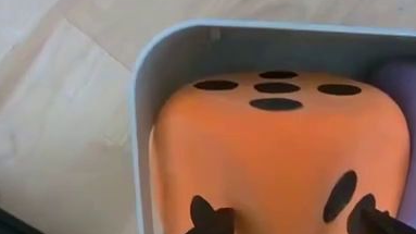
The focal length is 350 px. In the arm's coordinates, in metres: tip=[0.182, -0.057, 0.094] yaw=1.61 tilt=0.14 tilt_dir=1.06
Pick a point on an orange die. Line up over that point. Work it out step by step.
Orange die: pixel (274, 180)
Spot straight below the gripper: (292, 218)
Gap right in the image ≈ -0.006 m
Gap up in the image ≈ 0.014 m
Image right, in the arm's axes = (cos(yaw), sin(yaw)) = (cos(1.61), sin(1.61)) = (-0.039, 0.999)
Image up, in the arm's axes = (-sin(yaw), cos(yaw)) = (-0.999, -0.039)
Move = gap right × image right + gap up × image up = -0.006 × (-0.039, 0.999) + 0.014 × (-0.999, -0.039) = (-0.014, -0.007) m
Target = tip + move = (0.182, -0.057) + (-0.014, -0.007) = (0.168, -0.064) m
Distance to move = √((-0.014)² + (-0.007)²) = 0.016 m
Lined up to begin with (within 0.02 m)? 0.016 < 0.02, so yes
